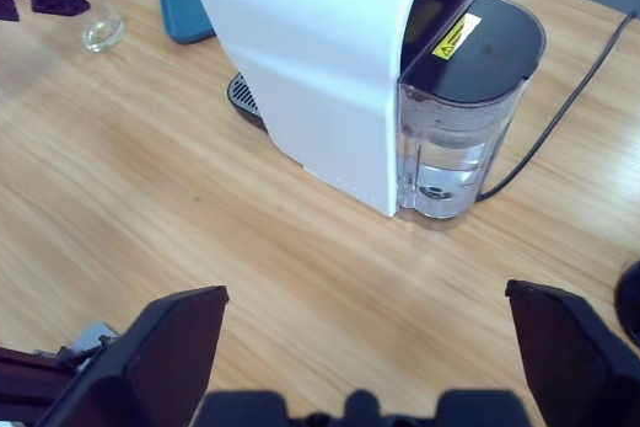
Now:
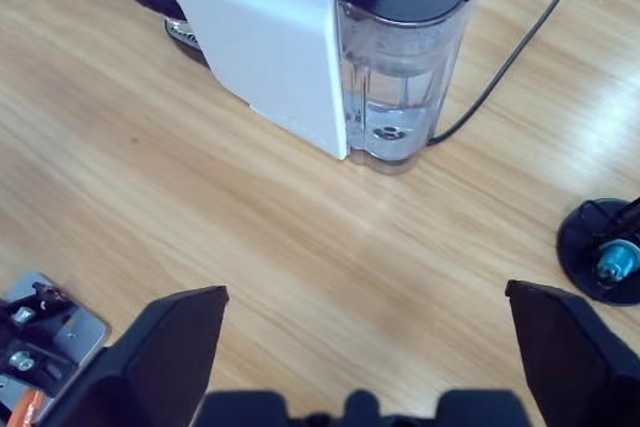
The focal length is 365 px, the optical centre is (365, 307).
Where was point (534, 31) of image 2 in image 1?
[582, 87]
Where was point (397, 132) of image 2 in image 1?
[443, 192]
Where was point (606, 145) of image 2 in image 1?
out of view
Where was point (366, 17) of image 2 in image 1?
[428, 98]
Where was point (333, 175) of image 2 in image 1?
[381, 230]
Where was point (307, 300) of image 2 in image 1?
[356, 355]
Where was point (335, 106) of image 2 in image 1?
[389, 171]
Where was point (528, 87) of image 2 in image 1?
[577, 143]
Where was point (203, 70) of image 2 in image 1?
[261, 134]
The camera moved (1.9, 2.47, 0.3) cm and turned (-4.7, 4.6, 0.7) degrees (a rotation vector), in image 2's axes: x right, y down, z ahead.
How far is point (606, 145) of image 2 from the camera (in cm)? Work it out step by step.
Same point in image 1: out of view, so can't triangulate
Depth ≈ 38.8 cm
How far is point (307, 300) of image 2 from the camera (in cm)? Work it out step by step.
Same point in image 1: (356, 355)
Lens distortion: small
Without the rotation = (356, 355) rotated by (4.7, -4.6, -0.7) degrees = (327, 325)
Disparity in y = 325 - 300 = 25 px
Pixels from centre = 325 - 307 = 18 px
Depth = (focal length × move down - pixels from centre × move ahead) / disparity = (365 × 2.47 - 18 × 0.3) / 25 = (901.55 - 5.4) / 25 = 896.15 / 25 = 35.8 cm
